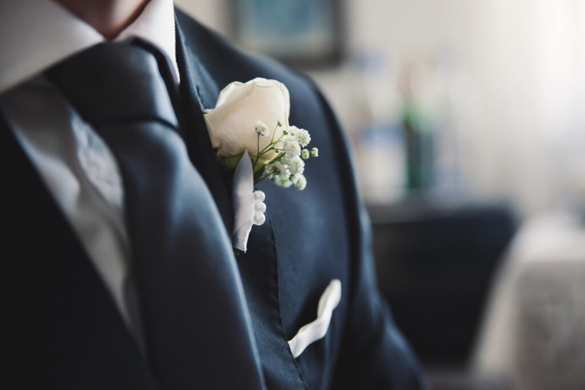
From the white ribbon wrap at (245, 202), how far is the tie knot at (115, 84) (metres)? 0.103 metres.
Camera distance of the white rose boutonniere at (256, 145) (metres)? 0.529 metres.
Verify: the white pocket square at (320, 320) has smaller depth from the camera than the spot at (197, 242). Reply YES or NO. NO.
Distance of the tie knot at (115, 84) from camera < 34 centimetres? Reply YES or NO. NO.
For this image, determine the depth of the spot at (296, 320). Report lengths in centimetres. 59.7 centimetres.
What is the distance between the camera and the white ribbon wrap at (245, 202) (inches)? 20.7 inches.
